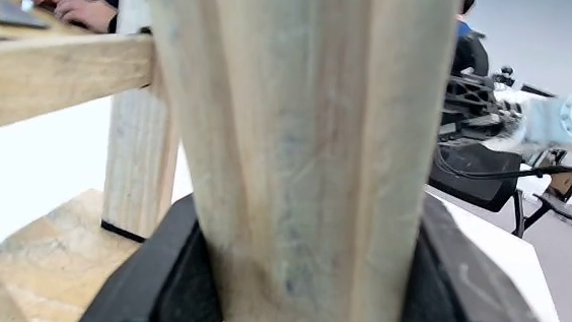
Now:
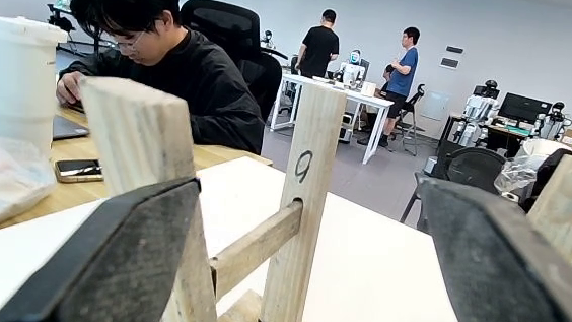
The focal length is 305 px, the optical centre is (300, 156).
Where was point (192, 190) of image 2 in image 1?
moved
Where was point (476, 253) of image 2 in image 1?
on the gripper
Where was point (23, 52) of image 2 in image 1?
out of view
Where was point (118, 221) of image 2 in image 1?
on the gripper
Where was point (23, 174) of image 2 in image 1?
out of view
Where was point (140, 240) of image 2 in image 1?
on the gripper
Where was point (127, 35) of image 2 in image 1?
out of view
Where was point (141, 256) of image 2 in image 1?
on the gripper
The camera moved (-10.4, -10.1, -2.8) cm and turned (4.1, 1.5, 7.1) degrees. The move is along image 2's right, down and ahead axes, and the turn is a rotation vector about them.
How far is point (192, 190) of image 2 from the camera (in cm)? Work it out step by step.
Match in image 1: it moved, so can't triangulate
Estimated depth ≈ 8.6 cm
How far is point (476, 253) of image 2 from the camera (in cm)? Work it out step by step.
Match in image 1: it moves with the camera, so can't triangulate
Estimated depth ≈ 6.8 cm
